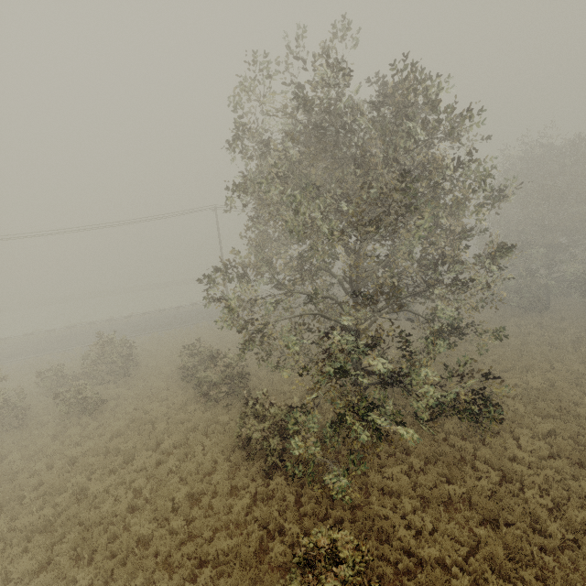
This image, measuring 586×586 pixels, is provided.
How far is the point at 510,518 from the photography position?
8.73 metres

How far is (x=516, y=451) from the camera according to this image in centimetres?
1084

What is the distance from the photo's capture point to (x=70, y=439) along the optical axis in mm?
14234

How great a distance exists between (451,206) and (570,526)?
10.3m

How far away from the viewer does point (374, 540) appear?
29.0 ft

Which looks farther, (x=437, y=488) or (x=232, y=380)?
(x=232, y=380)

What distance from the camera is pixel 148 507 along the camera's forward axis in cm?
1045

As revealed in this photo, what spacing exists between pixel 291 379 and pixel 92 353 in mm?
13673

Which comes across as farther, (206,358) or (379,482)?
(206,358)

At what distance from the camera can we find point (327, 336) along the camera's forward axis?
8.91 m

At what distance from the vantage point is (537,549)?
25.9ft

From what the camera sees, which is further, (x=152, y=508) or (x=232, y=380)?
(x=232, y=380)

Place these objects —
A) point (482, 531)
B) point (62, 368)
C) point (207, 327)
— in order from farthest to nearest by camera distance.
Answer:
point (207, 327), point (62, 368), point (482, 531)

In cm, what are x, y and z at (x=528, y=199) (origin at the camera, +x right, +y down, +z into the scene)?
(1901, -757, 2362)

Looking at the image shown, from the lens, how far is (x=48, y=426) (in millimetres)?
16000

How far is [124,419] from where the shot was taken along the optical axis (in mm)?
16000

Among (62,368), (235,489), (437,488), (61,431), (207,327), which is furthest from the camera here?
(207,327)

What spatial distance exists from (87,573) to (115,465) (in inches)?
178

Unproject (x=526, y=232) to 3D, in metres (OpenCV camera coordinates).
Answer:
(21.06, -5.48, 26.38)

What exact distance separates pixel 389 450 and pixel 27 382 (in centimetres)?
2517

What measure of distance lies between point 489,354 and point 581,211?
15603 mm

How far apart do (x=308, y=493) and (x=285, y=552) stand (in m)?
1.94

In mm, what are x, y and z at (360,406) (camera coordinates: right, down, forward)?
(1801, 3050, 7840)
